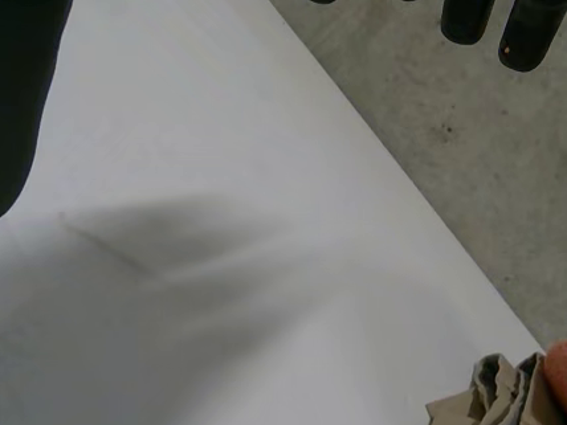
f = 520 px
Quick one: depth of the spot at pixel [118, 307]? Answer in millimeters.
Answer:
208 mm
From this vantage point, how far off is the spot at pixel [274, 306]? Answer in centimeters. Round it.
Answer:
28 cm
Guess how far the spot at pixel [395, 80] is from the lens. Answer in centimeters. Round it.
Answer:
67 cm
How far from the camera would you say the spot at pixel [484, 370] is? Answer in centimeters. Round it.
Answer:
40 cm
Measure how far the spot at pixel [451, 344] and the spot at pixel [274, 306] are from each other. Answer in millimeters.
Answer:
204 mm
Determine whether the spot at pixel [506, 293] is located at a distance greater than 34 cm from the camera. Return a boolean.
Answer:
true
